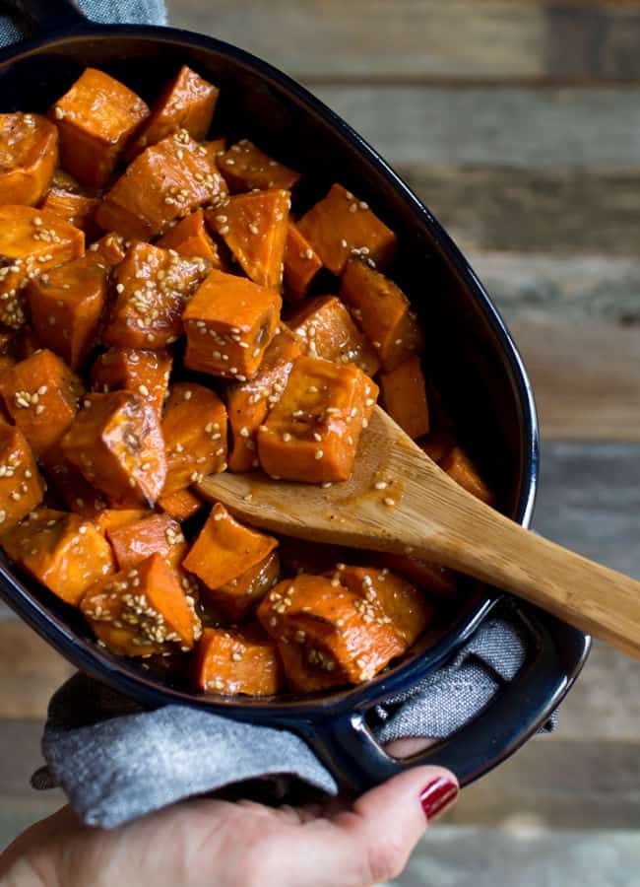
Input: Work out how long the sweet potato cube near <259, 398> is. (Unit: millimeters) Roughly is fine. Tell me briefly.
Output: I'd guess 38 mm.
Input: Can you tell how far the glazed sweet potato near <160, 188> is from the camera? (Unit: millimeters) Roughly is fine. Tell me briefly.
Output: The camera is 388 mm from the glazed sweet potato near <160, 188>.
